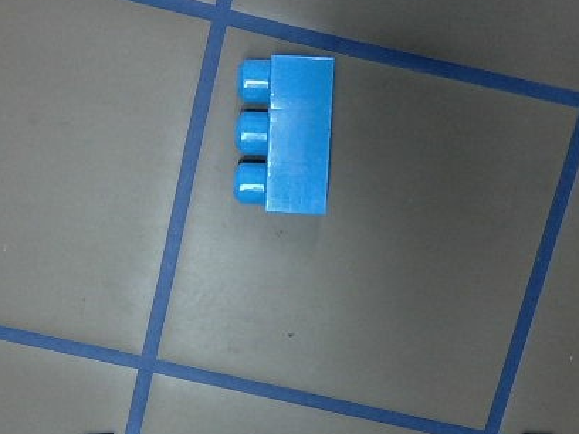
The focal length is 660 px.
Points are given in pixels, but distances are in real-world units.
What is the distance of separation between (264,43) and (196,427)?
266 millimetres

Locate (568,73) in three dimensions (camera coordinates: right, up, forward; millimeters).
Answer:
(179, 93, 428)

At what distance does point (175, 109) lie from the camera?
424 mm

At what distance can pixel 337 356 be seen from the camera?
45.5 centimetres

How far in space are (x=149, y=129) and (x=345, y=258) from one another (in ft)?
0.509

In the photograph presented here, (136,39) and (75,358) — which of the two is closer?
(136,39)

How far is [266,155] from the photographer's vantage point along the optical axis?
1.394 feet

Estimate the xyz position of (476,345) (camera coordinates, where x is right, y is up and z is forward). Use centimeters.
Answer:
(12.8, -8.8, 45.6)

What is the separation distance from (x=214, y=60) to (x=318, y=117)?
0.268ft

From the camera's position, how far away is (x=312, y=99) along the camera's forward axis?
1.280ft

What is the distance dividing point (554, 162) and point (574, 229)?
4.7cm

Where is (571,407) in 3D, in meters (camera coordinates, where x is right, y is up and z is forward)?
(0.196, -0.133, 0.465)

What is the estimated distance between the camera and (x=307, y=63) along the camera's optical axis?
387 mm

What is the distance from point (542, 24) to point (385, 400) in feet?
0.887

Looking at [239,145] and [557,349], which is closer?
[239,145]

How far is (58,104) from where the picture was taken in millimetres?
421

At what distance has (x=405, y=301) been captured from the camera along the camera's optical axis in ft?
1.476

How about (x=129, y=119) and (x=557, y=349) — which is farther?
(x=557, y=349)

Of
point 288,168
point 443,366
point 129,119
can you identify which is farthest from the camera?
point 443,366

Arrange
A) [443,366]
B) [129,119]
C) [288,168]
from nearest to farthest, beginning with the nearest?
[288,168] → [129,119] → [443,366]

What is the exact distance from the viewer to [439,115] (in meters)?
0.430

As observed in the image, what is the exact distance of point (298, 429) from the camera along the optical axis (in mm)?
462

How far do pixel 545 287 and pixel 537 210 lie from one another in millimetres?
53
